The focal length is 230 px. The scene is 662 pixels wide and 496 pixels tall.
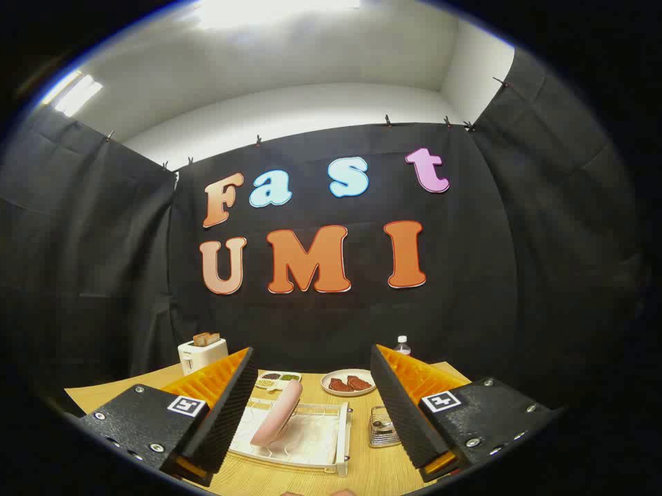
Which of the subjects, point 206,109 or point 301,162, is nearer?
point 301,162

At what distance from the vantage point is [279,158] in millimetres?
1049

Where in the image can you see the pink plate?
(276,413)

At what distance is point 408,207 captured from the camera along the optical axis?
0.905 m

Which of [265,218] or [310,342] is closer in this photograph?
[310,342]

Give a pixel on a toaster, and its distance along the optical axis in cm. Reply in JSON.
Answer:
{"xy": [201, 353], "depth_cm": 55.0}

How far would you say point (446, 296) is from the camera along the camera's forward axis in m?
0.800

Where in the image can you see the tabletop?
(373, 472)

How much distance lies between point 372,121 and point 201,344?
4.968ft

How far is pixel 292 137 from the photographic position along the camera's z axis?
1080 mm

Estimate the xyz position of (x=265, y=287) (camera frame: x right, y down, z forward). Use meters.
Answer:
(-0.273, 0.190, 0.901)

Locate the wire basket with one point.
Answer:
[381,426]

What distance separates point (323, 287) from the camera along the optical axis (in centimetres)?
87.0

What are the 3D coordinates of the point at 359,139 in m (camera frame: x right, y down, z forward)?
(0.157, -0.632, 1.021)

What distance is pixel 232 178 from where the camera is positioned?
1.060 m

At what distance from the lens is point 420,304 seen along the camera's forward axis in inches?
31.79

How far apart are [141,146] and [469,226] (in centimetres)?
270.5

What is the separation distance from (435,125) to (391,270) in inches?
38.89

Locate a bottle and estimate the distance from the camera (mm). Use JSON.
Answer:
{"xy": [402, 344], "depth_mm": 634}

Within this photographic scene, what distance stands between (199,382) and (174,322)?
1156 mm

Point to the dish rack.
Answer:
(304, 441)

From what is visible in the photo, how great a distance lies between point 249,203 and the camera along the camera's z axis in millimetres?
1007
